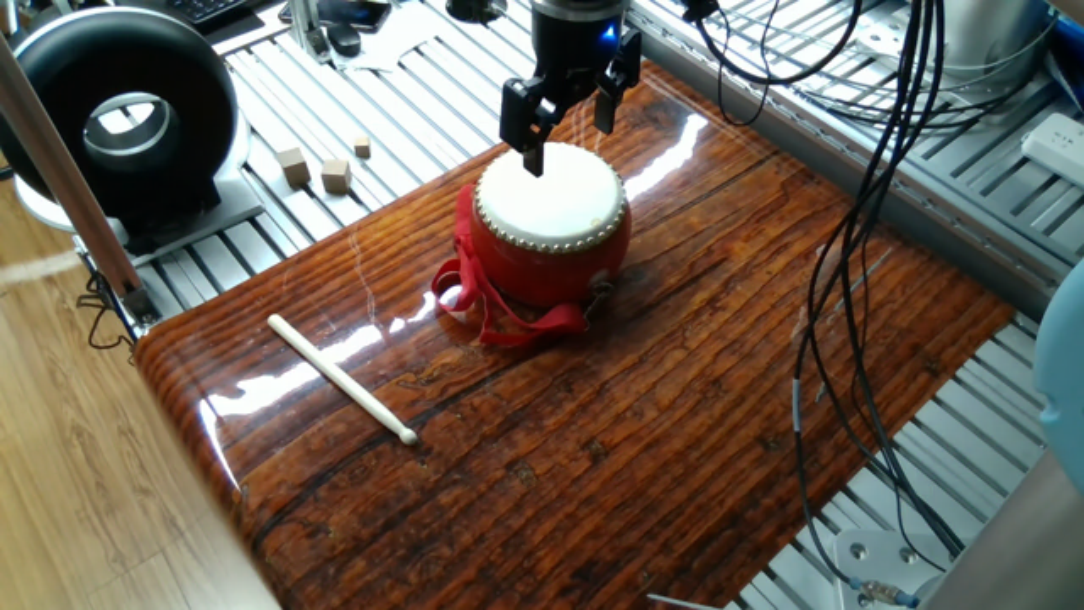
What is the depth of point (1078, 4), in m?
0.350
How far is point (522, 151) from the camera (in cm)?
70.3
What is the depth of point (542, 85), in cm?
64.9
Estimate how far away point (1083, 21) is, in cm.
35.8
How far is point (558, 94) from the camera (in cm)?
66.2
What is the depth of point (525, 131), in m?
0.661
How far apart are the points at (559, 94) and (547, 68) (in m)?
0.030
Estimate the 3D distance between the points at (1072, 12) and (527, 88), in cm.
37.5
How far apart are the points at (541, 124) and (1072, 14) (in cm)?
39.9
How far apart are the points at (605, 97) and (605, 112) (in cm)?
1.6
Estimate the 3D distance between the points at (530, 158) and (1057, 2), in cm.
41.9
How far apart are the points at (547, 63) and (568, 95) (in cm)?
3.7
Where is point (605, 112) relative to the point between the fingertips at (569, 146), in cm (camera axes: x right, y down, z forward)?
3.4, -3.2, 0.0
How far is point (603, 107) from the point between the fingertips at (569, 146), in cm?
4.9
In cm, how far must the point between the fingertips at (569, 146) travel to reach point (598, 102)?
5.0
